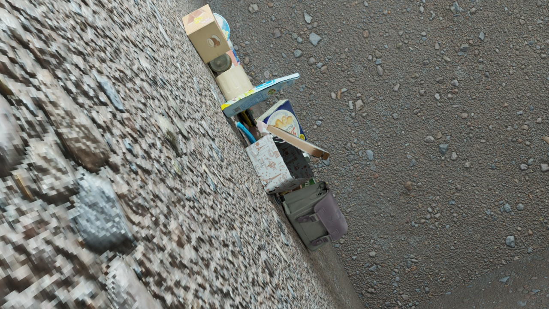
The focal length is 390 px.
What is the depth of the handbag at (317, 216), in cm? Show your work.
Edges: (300, 188), (328, 242)
True span across the view ≈ 17.7 cm
Span in the image = √((328 − 300)² + (242 − 188)²) = 61 px
Distance from the camera = focal length × true span / span in the image = 390 × 17.7 / 61 = 113.2 cm
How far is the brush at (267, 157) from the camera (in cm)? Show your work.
Edges: (239, 122), (272, 193)
True span across the view ≈ 21.2 cm
Span in the image = √((272 − 239)² + (193 − 122)²) = 78 px
Distance from the camera = focal length × true span / span in the image = 390 × 21.2 / 78 = 106.0 cm
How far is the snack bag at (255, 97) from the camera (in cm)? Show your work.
Edges: (223, 112), (298, 73)
True span across the view ≈ 19.7 cm
Span in the image = √((298 − 223)² + (112 − 73)²) = 85 px
Distance from the camera = focal length × true span / span in the image = 390 × 19.7 / 85 = 90.4 cm
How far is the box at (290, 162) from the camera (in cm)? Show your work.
Edges: (247, 146), (311, 178)
True span across the view ≈ 17.8 cm
Span in the image = √((311 − 247)² + (178 − 146)²) = 72 px
Distance from the camera = focal length × true span / span in the image = 390 × 17.8 / 72 = 96.4 cm
